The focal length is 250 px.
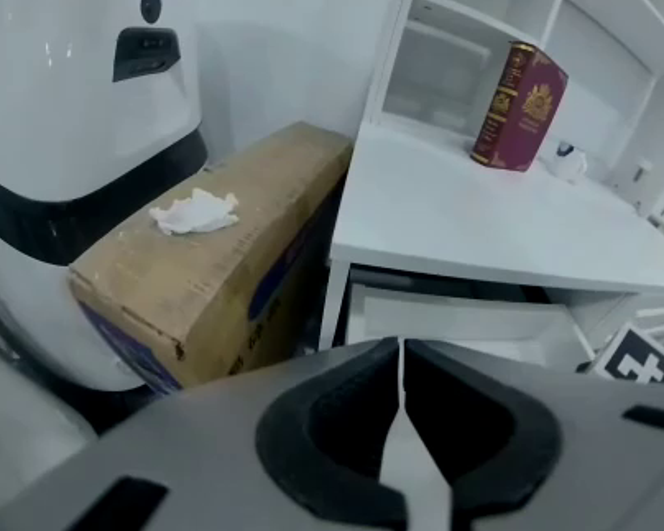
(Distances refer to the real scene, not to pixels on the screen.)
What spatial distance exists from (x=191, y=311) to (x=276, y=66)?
68.1cm

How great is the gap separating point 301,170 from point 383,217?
10.95 inches

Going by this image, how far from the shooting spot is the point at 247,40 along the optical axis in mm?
528

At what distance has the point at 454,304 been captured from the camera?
28.9cm

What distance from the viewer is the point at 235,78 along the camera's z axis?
1.993 ft

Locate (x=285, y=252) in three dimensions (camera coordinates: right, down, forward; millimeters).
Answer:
(-67, -18, 365)

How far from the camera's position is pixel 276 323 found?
1.410 ft

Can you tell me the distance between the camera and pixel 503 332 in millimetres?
328

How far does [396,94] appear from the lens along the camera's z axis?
55.2 centimetres

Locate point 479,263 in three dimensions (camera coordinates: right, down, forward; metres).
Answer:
(0.109, 0.002, 0.166)

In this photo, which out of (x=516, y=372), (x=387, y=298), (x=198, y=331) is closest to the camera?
(x=516, y=372)

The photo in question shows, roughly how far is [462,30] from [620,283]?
23.22 inches

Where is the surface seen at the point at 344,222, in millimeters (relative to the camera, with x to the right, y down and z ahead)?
(8, -31, 182)

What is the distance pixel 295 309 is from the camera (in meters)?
0.51

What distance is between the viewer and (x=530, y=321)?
30.4 cm

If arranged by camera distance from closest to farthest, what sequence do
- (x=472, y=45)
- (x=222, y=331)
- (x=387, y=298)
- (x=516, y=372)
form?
(x=516, y=372) < (x=222, y=331) < (x=387, y=298) < (x=472, y=45)

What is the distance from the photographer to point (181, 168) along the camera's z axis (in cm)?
51.8

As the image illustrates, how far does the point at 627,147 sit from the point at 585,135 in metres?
0.23

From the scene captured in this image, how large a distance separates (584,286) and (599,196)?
0.57 metres

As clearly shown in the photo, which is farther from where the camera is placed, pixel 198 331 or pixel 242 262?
pixel 242 262

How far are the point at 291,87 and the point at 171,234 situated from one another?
1.903 ft

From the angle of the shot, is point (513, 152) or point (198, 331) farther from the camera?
point (513, 152)
